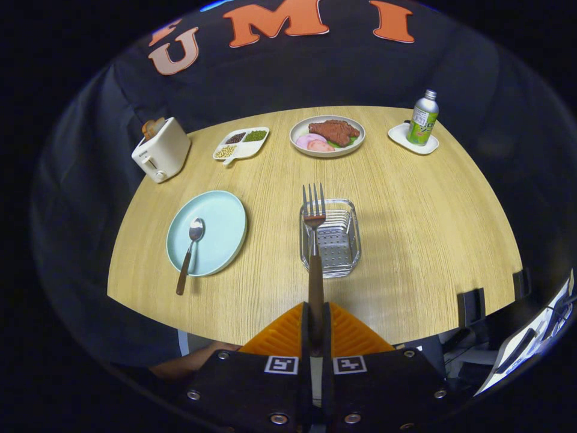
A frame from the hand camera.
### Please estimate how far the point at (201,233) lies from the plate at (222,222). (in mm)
56 millimetres

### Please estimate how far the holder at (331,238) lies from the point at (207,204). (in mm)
298 millimetres

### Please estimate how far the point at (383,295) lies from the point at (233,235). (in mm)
297 millimetres

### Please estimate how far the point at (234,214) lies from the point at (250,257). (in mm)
112 millimetres

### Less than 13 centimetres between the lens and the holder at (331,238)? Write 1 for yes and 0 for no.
0

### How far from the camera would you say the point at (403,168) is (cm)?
37.8 centimetres

